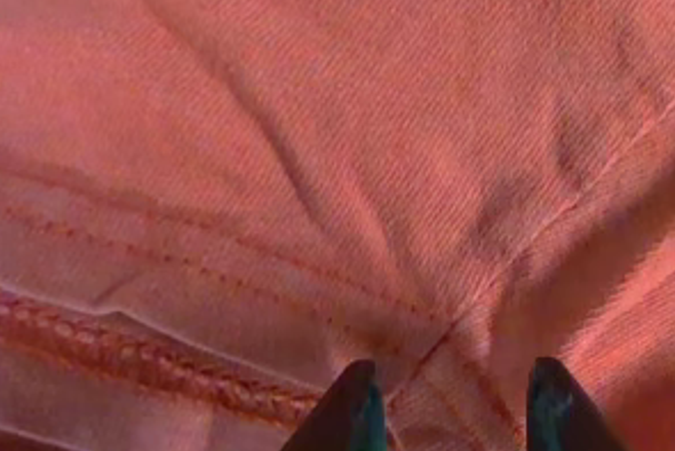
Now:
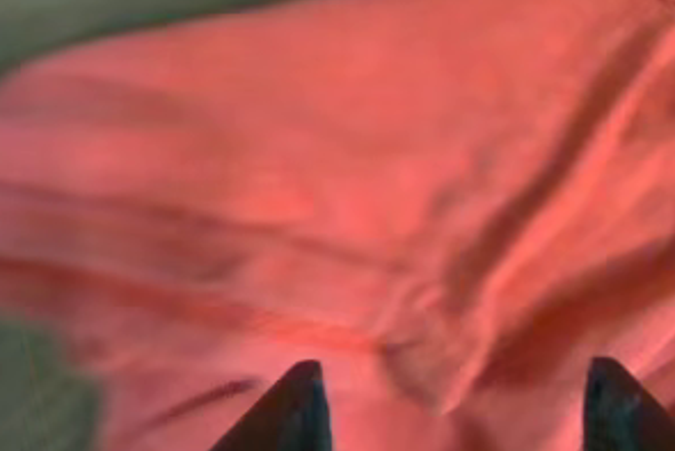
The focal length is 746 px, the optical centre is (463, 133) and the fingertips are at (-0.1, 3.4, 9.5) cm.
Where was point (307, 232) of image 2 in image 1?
[273, 231]
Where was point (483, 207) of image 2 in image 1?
[567, 218]
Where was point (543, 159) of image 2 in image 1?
[668, 152]
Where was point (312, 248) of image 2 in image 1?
[278, 258]
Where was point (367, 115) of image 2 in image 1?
[401, 61]
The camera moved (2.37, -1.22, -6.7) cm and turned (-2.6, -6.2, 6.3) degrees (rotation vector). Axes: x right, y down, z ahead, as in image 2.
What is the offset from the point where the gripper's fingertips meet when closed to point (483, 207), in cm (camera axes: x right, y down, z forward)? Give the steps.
Match in image 1: (567, 218)
Lens distortion: small
With the camera's turn undone = (567, 218) rotated by (2.6, 6.2, -6.3) degrees = (657, 169)
Shift in x = 657 − 483 = 174 px
Pixels from centre = 657 − 463 = 194 px
Depth = (focal length × move right − pixels from centre × move ahead) / shift = (746 × 2.37 − 194 × (-6.7)) / 174 = (1768.02 − (-1299.8)) / 174 = 3067.82 / 174 = 17.6 cm
Right of the camera = (x − centre x) × depth / focal length = (483 − 463) × 17.6 / 746 = 0.5 cm
Down from the camera = (y − centre y) × depth / focal length = (207 − 133) × 17.6 / 746 = 1.7 cm
Offset = (right, down, depth) − fingertips = (0.5, 1.7, 17.6) − (-0.1, 3.4, 9.5) = (0.6, -1.7, 8.1) cm
Between the fingers? no
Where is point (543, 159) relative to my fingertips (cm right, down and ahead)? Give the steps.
Match in image 1: (668, 152)
Lens distortion: small
With the camera's turn undone = (668, 152) rotated by (2.6, 6.2, -6.3) degrees = (757, 90)
Shift in x = 757 − 543 = 214 px
Pixels from centre = 757 − 463 = 294 px
Depth = (focal length × move right − pixels from centre × move ahead) / shift = (746 × 2.37 − 294 × (-6.7)) / 214 = (1768.02 − (-1969.8)) / 214 = 3737.82 / 214 = 17.5 cm
Right of the camera = (x − centre x) × depth / focal length = (543 − 463) × 17.5 / 746 = 1.9 cm
Down from the camera = (y − centre y) × depth / focal length = (159 − 133) × 17.5 / 746 = 0.6 cm
Offset = (right, down, depth) − fingertips = (1.9, 0.6, 17.5) − (-0.1, 3.4, 9.5) = (2.0, -2.8, 8.0) cm
Between the fingers? no
